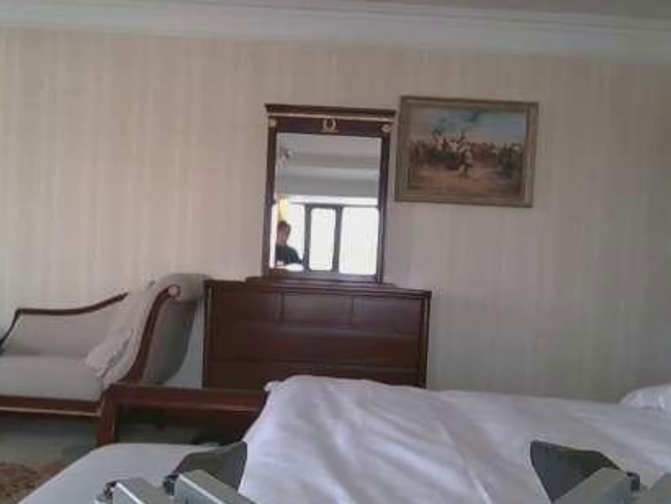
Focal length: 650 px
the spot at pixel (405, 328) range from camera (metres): 3.323
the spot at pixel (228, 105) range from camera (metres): 3.871
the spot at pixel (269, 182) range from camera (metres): 3.776
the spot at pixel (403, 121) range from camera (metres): 3.836
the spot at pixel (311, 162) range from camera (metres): 3.799
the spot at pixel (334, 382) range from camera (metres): 1.769
